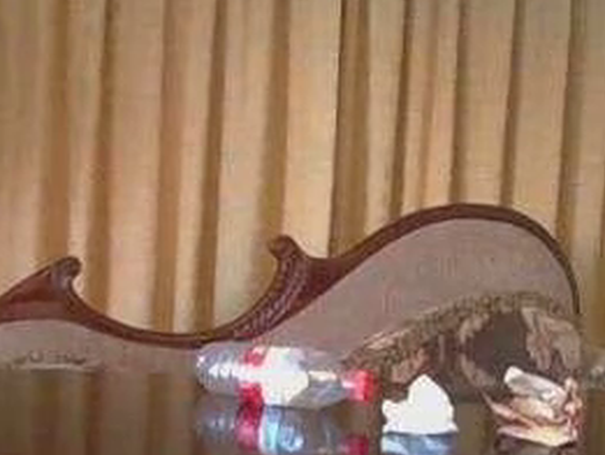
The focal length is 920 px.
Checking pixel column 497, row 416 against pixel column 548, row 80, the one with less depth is pixel column 497, row 416.
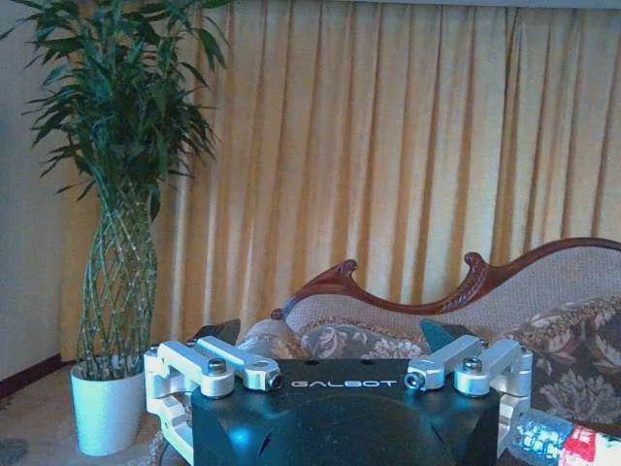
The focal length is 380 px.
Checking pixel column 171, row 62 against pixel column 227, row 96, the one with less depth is pixel column 171, row 62.
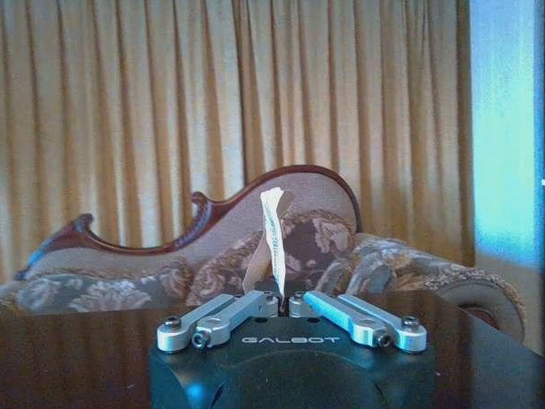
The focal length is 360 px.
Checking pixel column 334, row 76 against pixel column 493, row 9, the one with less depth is pixel column 493, row 9.
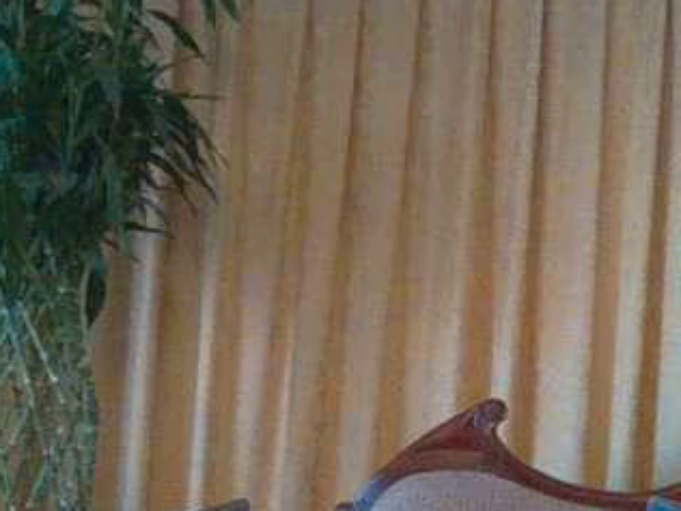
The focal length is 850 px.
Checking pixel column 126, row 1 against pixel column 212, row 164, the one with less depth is pixel column 126, row 1.
